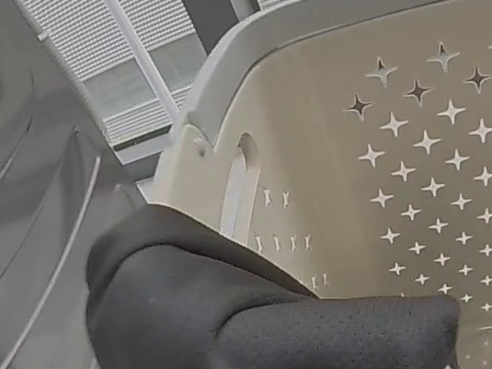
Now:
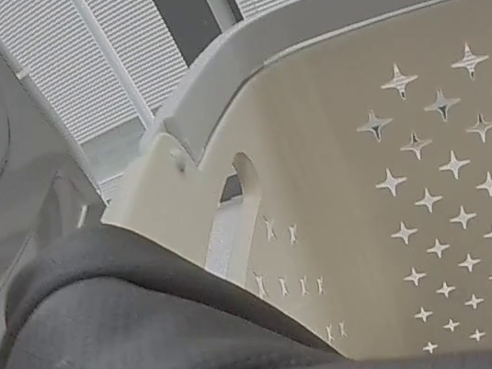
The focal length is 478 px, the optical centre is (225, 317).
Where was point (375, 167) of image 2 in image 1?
[358, 142]
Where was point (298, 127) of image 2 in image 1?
[293, 105]
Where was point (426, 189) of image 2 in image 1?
[401, 162]
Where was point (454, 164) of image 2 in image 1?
[427, 142]
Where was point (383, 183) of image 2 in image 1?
[364, 156]
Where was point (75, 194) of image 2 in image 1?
[92, 148]
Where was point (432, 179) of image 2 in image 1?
[407, 154]
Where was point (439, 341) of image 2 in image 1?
[408, 290]
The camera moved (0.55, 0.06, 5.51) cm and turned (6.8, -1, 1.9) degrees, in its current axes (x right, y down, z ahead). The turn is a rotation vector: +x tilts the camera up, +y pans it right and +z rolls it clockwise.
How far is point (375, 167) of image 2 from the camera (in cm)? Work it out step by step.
In image 1: (358, 142)
Lens distortion: too large to triangulate
Depth by eye ≈ 26.6 cm
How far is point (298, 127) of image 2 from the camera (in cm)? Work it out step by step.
In image 1: (293, 105)
Lens distortion: too large to triangulate
Depth by eye ≈ 24.2 cm
